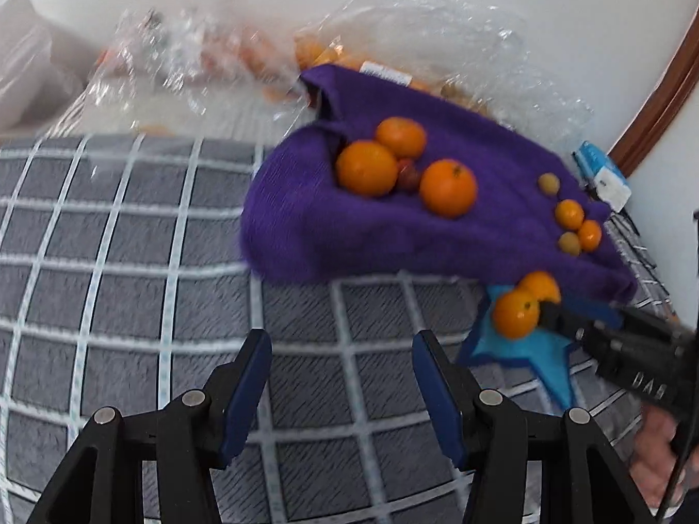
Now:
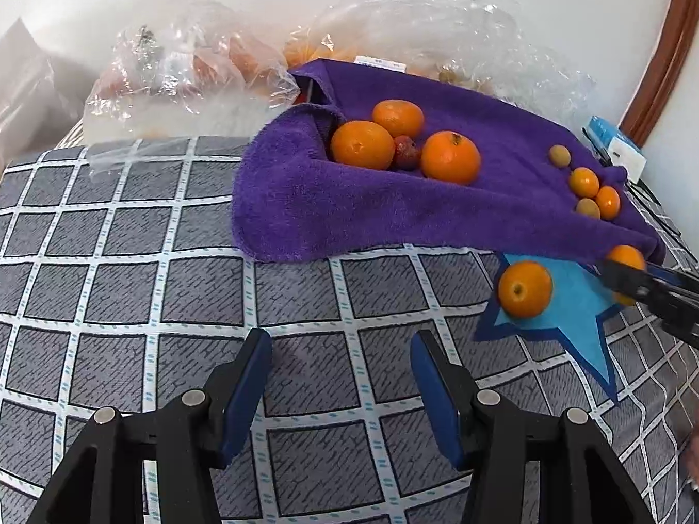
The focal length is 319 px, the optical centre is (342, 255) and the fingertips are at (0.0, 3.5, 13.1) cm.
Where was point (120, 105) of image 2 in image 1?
[123, 94]
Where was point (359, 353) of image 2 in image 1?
[355, 374]
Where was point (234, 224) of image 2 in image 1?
[242, 243]
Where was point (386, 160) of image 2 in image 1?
[388, 186]
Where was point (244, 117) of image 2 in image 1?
[250, 120]
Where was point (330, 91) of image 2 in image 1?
[337, 102]
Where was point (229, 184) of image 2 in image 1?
[236, 199]
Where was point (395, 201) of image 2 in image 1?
[396, 233]
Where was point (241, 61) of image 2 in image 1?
[250, 56]
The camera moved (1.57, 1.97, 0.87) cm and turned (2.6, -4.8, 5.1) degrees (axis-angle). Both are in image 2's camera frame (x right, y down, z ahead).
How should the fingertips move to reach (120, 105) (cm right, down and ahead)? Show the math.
Match in image 1: (123, 94)
Lens distortion: too large to triangulate
Depth ≈ 18.2 cm
Right of the camera ≈ -17.2 cm
Down from the camera ≈ -11.6 cm
From the fingertips = (right, down, depth) - fingertips = (-17.2, -11.6, 18.2) - (0.0, 3.5, 13.1) = (-17.2, -15.1, 5.1) cm
Is that point where the fingertips would close? no
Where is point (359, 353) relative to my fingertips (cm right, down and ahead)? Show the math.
Match in image 1: (355, 374)
Lens distortion: too large to triangulate
Depth ≈ 12.7 cm
Right of the camera ≈ 0.7 cm
Down from the camera ≈ 4.1 cm
From the fingertips = (right, down, depth) - fingertips = (0.7, 4.1, 12.7) - (0.0, 3.5, 13.1) = (0.7, 0.6, -0.4) cm
Is that point where the fingertips would close? yes
